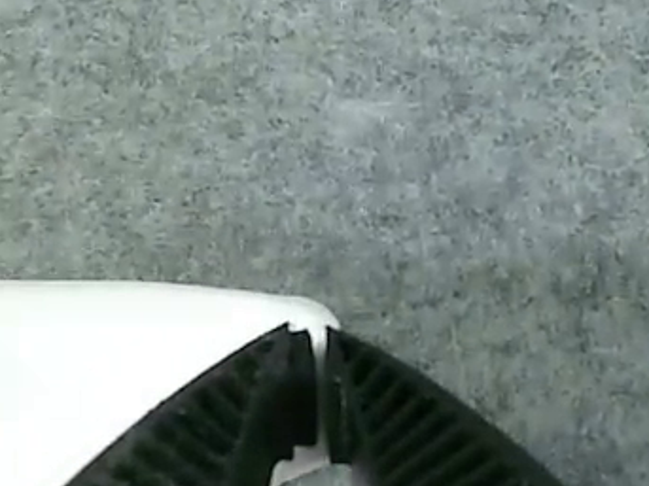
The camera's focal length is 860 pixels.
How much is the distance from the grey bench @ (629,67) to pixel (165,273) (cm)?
9.4 cm

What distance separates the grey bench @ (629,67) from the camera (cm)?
15.6 cm

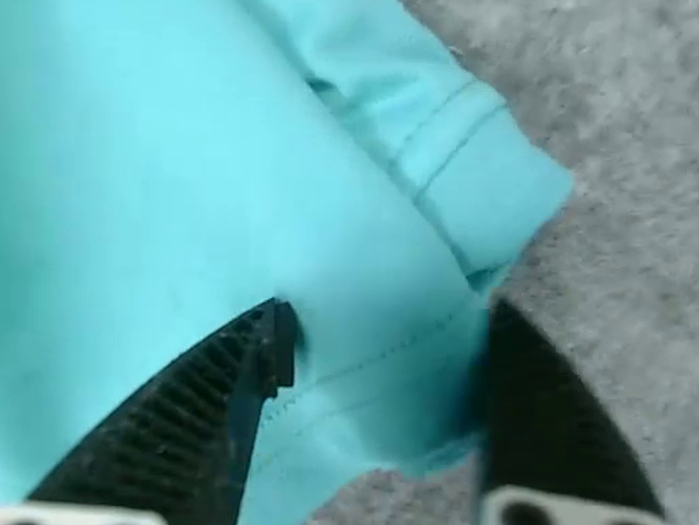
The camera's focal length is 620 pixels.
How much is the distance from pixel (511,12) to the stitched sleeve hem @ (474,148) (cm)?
2.7 cm

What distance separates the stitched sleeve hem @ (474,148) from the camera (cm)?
12.3 cm

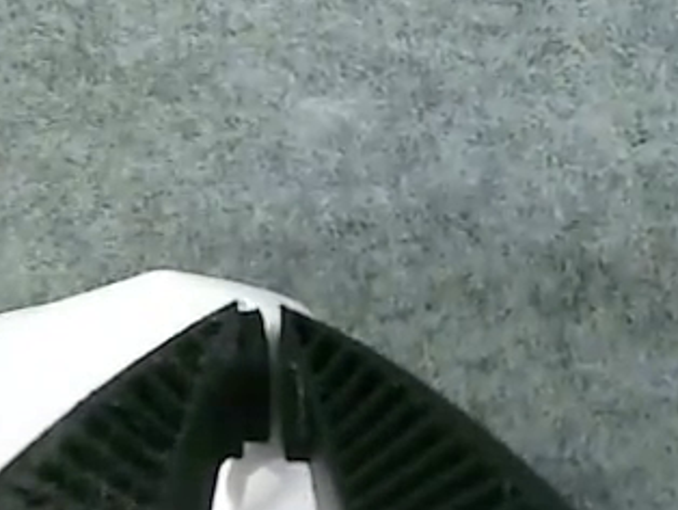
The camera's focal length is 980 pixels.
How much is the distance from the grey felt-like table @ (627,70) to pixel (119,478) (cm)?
11.2 cm

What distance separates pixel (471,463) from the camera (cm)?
10.4 cm

